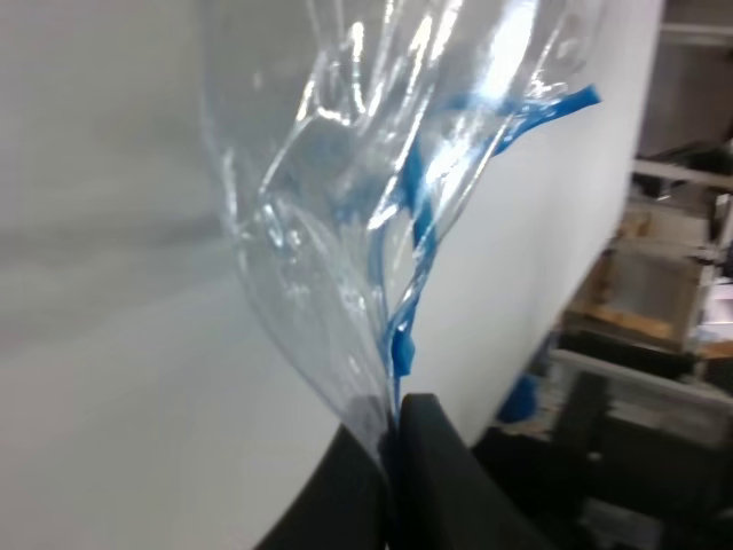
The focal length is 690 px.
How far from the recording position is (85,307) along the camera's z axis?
154 millimetres

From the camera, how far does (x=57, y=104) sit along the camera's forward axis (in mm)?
135

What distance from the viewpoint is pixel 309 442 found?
0.264m

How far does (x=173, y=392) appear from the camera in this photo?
18.7 centimetres

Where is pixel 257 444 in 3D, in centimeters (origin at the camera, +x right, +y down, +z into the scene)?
(-3.9, 5.5, 23.1)

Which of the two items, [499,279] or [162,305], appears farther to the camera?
[499,279]

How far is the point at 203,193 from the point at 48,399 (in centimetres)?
6.1

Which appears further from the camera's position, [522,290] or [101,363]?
[522,290]

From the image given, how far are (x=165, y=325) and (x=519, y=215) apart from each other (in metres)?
0.311

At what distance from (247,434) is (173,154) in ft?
0.327

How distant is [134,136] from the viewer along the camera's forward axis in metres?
0.155

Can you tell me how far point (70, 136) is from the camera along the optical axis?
0.140 meters

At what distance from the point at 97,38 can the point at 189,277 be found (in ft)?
0.209

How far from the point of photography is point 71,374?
155 mm

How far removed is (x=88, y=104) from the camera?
142mm

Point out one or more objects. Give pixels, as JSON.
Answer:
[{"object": "blue strip", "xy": [403, 343]}]

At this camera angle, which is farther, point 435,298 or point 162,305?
point 435,298

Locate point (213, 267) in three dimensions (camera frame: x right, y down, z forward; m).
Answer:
(-0.044, -0.003, 0.190)
